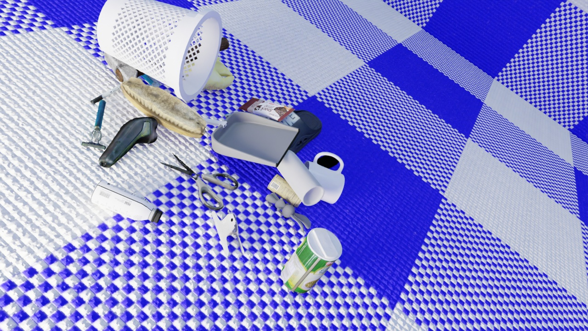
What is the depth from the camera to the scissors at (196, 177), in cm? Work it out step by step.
Edges: (161, 162), (223, 207)
True size across the line of sight ≈ 15.6 cm
Size in the image = √((223 - 161)² + (207 - 162)²) = 77 px
Focal length ≈ 420 px
Depth = focal length · true size / size in the image = 420 · 15.6 / 77 = 85.1 cm
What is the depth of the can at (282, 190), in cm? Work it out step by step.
Edges: (270, 180), (300, 203)
True size across the line of sight ≈ 8.3 cm
Size in the image = √((300 - 270)² + (203 - 180)²) = 38 px
Depth = focal length · true size / size in the image = 420 · 8.3 / 38 = 91.7 cm
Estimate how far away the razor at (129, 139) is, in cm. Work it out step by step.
Edges: (99, 157), (157, 124)
True size across the line of sight ≈ 13.0 cm
Size in the image = √((157 - 99)² + (157 - 124)²) = 67 px
Depth = focal length · true size / size in the image = 420 · 13.0 / 67 = 81.5 cm
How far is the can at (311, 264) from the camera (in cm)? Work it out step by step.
Edges: (334, 234), (286, 287)
True size across the line of sight ≈ 12.9 cm
Size in the image = √((334 - 286)² + (287 - 234)²) = 72 px
Depth = focal length · true size / size in the image = 420 · 12.9 / 72 = 75.2 cm
